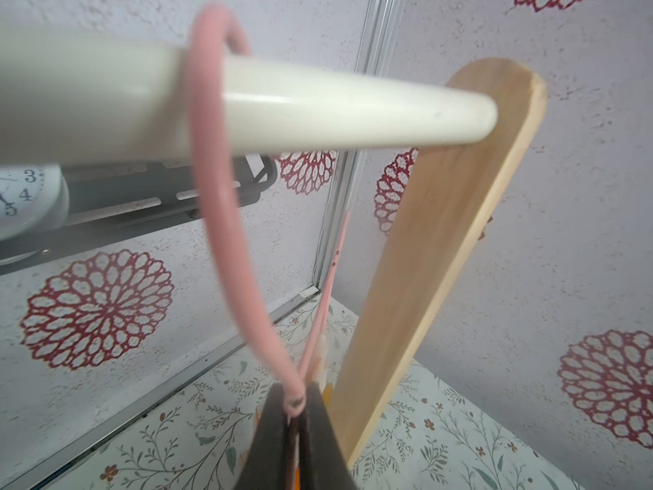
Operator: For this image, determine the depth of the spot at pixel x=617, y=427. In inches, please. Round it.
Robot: ~18 in
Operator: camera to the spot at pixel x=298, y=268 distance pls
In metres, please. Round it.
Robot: ~0.65 m
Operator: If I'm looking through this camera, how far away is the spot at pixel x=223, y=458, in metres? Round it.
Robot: ~0.37 m
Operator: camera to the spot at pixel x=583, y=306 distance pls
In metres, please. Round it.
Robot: ~0.43 m
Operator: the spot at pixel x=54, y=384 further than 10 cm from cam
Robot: yes
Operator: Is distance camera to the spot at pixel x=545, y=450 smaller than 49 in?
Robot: yes
